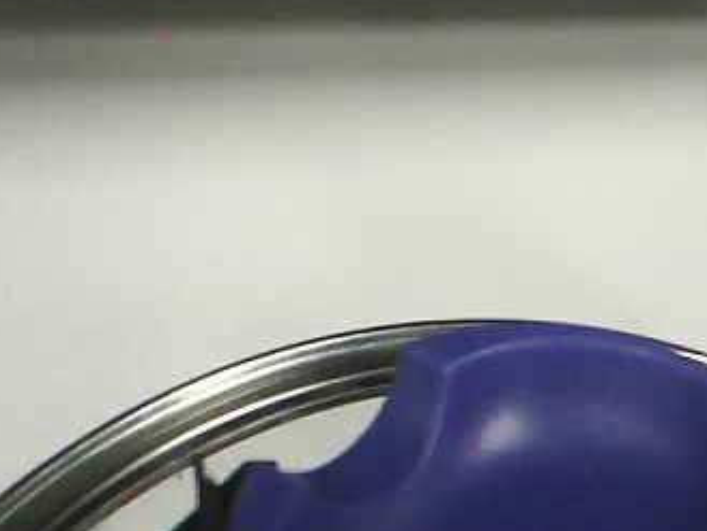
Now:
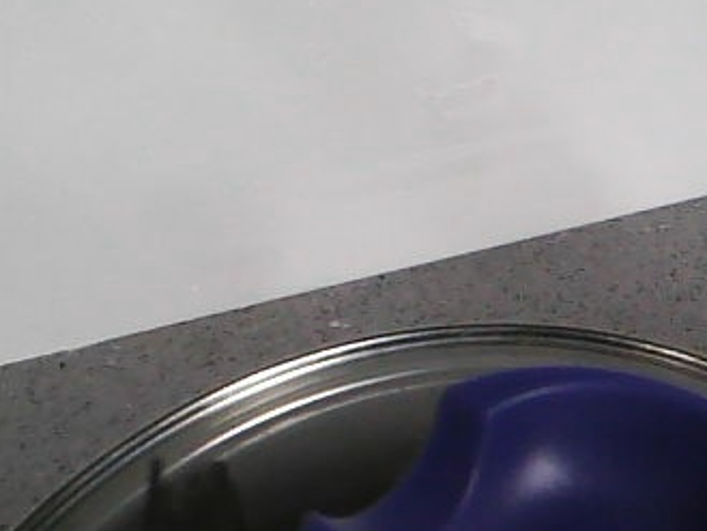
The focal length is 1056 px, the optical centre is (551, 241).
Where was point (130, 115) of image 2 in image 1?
hidden
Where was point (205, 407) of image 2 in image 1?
moved
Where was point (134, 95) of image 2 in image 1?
hidden
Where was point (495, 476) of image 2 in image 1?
moved
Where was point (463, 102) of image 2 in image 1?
hidden
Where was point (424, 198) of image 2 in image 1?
hidden
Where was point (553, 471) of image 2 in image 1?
moved
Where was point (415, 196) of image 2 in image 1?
hidden
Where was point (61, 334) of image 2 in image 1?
out of view
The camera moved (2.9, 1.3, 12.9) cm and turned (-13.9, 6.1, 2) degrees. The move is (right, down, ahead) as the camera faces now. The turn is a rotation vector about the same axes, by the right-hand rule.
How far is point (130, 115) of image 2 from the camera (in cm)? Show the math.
Match in image 1: hidden, so can't triangulate
Depth by eye ≈ 33.0 cm
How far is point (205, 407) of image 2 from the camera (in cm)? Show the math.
Match in image 1: it moved, so can't triangulate
Depth by eye ≈ 18.3 cm
